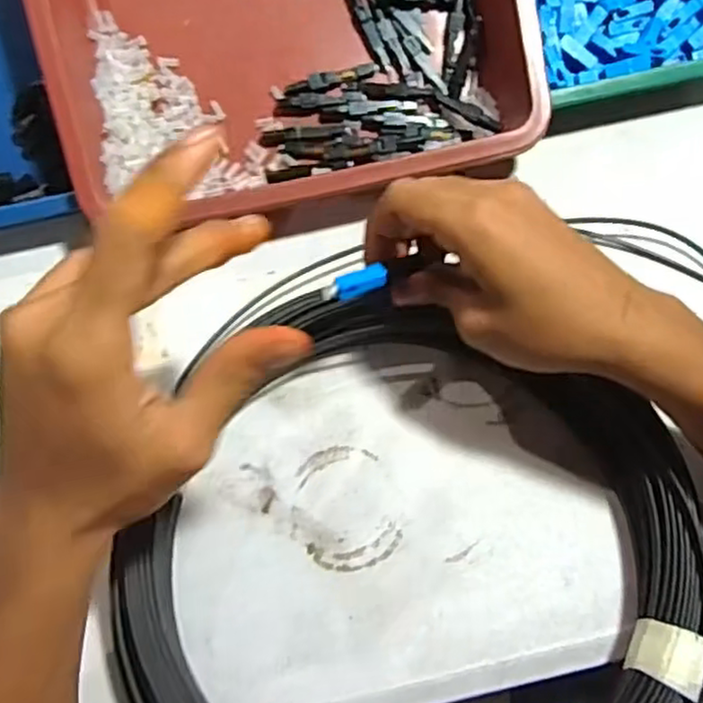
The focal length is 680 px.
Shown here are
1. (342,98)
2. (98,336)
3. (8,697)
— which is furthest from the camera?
(342,98)

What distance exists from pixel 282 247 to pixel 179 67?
4.89 inches

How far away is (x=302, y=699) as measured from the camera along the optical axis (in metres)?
0.313

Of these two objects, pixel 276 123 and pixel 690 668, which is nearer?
pixel 690 668

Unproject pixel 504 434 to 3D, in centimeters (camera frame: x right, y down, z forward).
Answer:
(8.3, 4.5, 36.2)

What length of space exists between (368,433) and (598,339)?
0.446 ft

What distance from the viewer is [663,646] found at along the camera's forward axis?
28.6 centimetres

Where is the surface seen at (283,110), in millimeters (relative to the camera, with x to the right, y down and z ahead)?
(-41, -147, 429)

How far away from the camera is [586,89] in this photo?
406mm

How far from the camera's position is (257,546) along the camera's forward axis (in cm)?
34.5

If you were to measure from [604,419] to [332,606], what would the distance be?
16.6 cm

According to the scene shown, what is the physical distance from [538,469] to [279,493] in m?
0.138

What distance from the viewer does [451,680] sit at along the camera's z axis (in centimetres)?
31.5

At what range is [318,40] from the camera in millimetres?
429

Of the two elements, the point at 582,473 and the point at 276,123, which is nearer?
the point at 582,473

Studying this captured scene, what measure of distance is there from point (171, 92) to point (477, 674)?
369 mm

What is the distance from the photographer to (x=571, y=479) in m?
0.350

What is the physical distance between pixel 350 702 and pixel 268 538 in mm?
89

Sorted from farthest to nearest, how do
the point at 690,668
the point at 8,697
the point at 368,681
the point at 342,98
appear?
the point at 342,98, the point at 368,681, the point at 690,668, the point at 8,697

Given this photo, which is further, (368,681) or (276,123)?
(276,123)

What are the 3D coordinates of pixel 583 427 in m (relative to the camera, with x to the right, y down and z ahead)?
(0.122, 0.041, 0.350)

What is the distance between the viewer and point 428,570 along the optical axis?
0.335 m

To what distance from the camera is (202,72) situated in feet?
1.402
